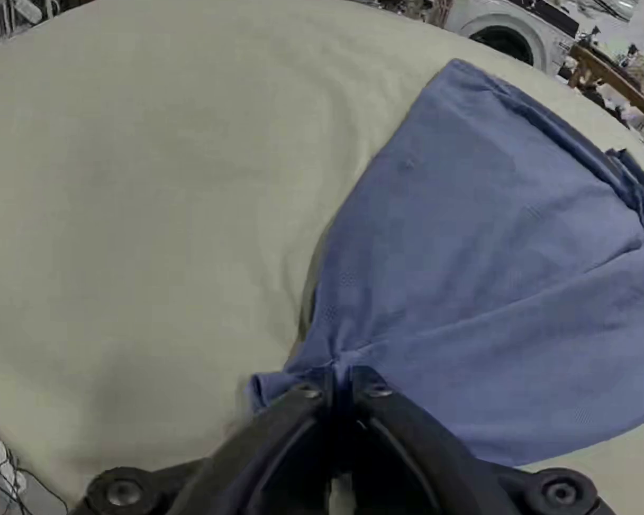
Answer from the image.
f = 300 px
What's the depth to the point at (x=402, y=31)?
Depth: 441 millimeters.
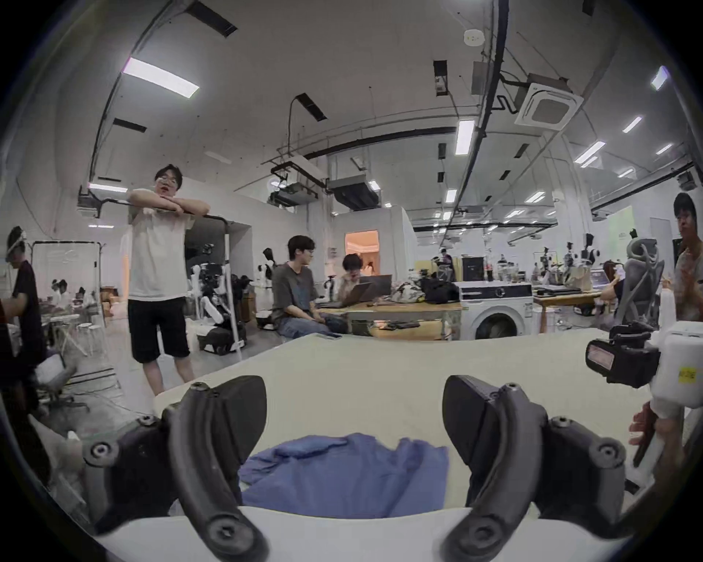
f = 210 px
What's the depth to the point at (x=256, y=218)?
Depth: 4813 millimeters.
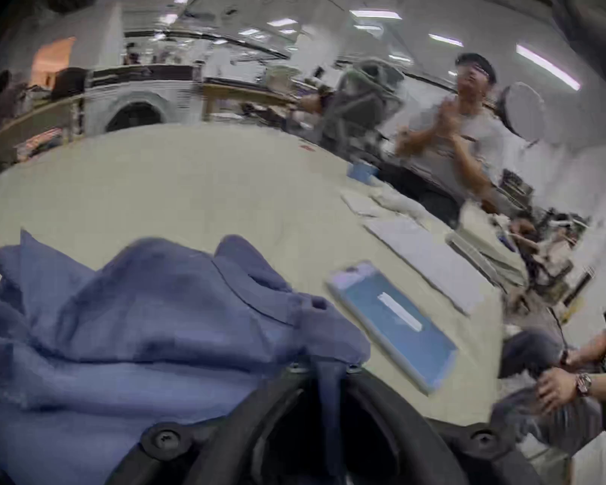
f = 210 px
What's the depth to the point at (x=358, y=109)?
Depth: 1067 millimeters.
